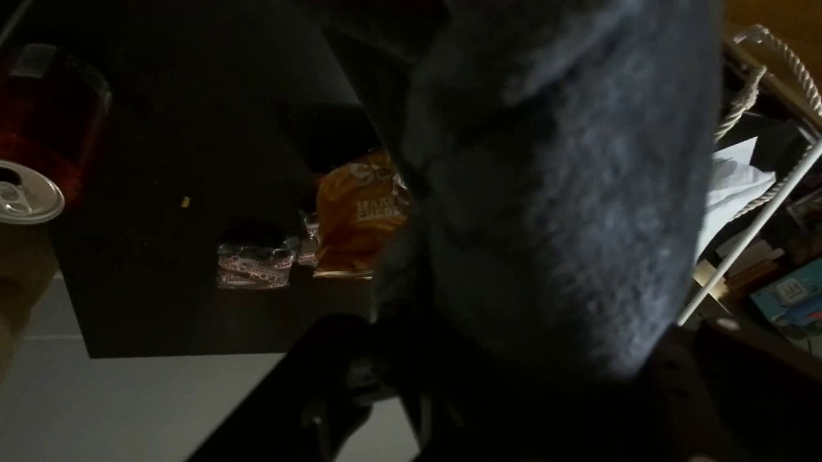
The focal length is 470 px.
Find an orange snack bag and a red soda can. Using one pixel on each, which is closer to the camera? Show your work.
Orange snack bag: pixel (357, 217), depth ~ 41.8 cm
Red soda can: pixel (51, 115), depth ~ 28.2 cm
Compare the depths: 28.2 < 41.8
Answer: red soda can
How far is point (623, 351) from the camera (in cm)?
9.2
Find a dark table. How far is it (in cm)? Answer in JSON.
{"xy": [161, 289], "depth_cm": 55.3}
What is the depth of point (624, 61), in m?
0.072
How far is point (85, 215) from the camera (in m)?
0.446
